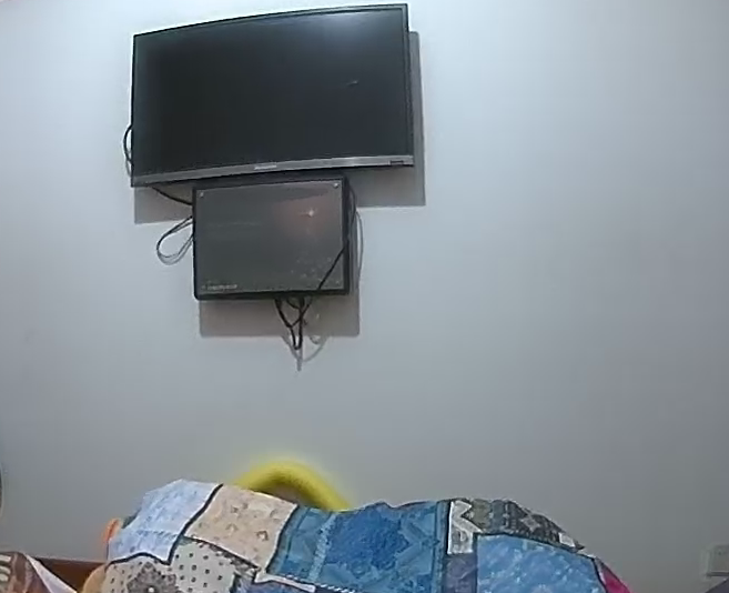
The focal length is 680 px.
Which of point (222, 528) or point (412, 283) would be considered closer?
point (222, 528)

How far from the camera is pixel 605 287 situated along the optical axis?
1684 millimetres

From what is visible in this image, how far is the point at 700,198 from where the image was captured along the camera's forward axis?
1664mm

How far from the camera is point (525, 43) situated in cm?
171.5

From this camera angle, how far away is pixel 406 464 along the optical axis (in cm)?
172.7

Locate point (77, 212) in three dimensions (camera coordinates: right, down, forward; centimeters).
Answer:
(-79.6, -26.6, 181.8)

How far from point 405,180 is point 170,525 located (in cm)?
107.8

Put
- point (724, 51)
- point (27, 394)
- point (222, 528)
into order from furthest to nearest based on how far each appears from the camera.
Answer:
point (27, 394) > point (724, 51) > point (222, 528)

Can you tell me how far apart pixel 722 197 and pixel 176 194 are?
1.448 metres

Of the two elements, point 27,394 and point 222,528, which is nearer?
point 222,528

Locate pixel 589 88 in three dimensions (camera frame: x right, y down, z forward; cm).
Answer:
(58.5, -57.2, 169.7)

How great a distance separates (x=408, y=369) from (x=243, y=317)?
0.446 m

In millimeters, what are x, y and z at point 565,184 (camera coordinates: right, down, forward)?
(507, -301, 1698)

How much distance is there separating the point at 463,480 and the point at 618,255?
2.327ft

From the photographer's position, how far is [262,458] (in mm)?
1758

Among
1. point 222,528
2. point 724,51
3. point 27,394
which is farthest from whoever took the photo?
point 27,394

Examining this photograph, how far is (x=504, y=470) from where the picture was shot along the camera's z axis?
170.5 centimetres

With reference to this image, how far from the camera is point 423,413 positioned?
1724 millimetres

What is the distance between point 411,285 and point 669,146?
794mm

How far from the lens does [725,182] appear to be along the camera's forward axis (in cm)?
165.9

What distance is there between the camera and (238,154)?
1694 mm

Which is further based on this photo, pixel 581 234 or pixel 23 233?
pixel 23 233

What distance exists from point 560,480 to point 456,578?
87.1 centimetres
